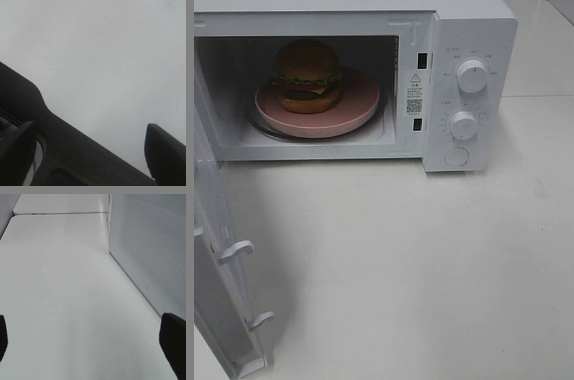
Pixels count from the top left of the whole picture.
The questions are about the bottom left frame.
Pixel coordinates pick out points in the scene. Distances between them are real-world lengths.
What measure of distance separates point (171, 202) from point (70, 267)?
0.754 feet

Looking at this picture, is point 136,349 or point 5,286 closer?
point 136,349

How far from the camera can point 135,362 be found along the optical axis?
0.311 meters

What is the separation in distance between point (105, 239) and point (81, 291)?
0.540 ft

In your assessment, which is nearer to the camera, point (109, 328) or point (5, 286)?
point (109, 328)

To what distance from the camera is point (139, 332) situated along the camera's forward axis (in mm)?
343

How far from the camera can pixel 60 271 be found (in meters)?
0.443

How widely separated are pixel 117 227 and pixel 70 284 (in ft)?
0.433

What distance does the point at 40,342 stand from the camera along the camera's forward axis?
337 millimetres

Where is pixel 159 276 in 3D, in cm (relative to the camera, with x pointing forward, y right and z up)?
(34.6, 9.6, 1.6)

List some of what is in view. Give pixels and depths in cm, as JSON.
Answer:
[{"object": "white dotted panel", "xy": [163, 251], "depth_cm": 31.7}]

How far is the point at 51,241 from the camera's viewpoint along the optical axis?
514 mm

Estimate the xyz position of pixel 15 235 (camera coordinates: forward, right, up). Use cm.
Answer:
(53.1, -17.6, 11.6)

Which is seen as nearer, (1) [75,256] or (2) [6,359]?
(2) [6,359]

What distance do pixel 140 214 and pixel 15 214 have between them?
40.6 centimetres

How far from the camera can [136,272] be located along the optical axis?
0.408 metres

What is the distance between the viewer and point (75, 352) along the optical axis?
0.322m

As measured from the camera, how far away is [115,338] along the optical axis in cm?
33.7
